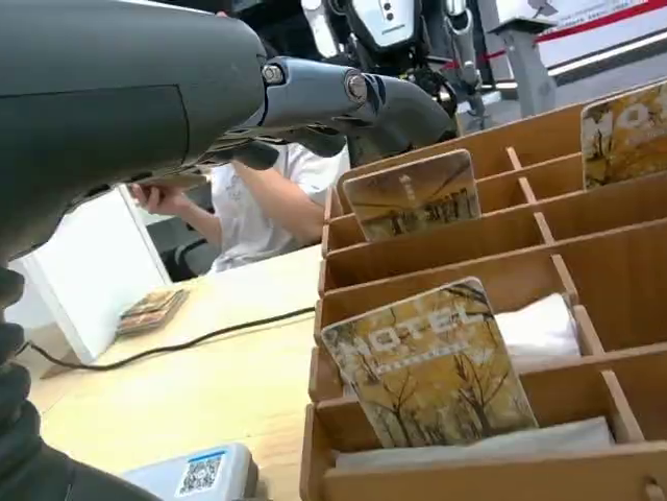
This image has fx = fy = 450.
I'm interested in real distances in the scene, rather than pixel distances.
Measured point to point, point <540, 414> and point <447, 339> are 1.5 inches apart.
Along the camera's viewing axis, point <565, 407> is 5.4 inches out.
Point <491, 143> lies at roughly 8.7 inches from the camera.
